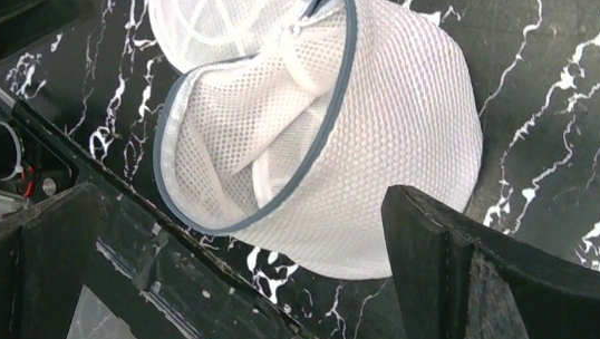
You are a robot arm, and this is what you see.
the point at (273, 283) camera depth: 39 cm
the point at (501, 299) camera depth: 8 cm
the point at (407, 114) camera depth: 24 cm
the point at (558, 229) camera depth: 30 cm
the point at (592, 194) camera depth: 29 cm
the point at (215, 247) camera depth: 41 cm
